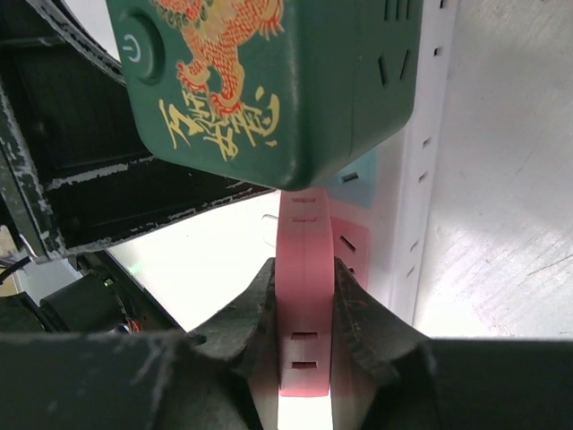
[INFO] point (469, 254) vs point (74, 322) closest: Point (469, 254)
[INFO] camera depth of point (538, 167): 0.12 metres
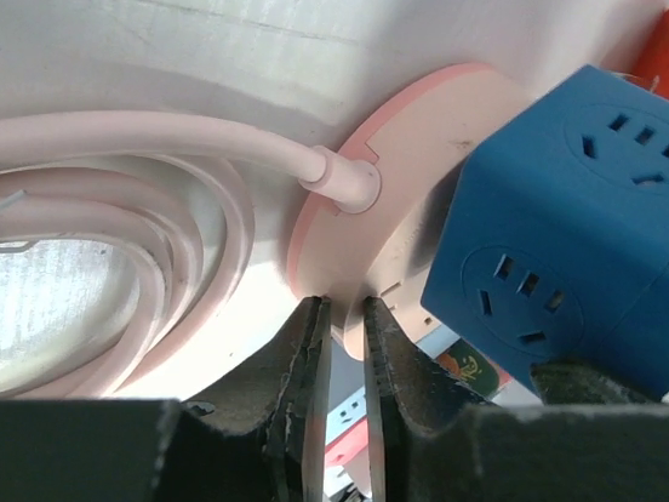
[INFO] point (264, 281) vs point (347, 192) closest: Point (347, 192)
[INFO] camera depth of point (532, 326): 0.13 metres
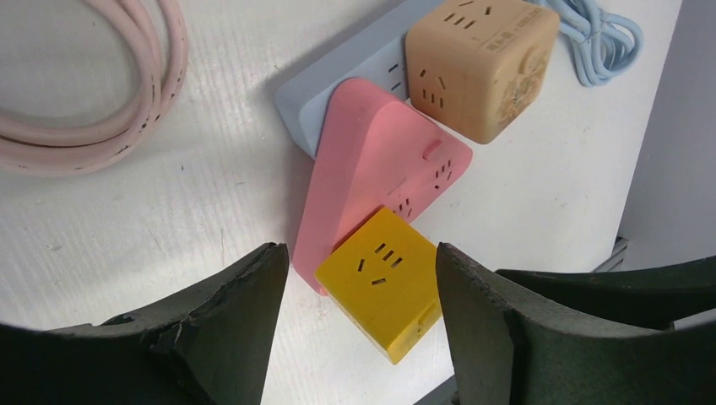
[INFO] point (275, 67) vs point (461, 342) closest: Point (461, 342)
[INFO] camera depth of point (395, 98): 0.18 metres
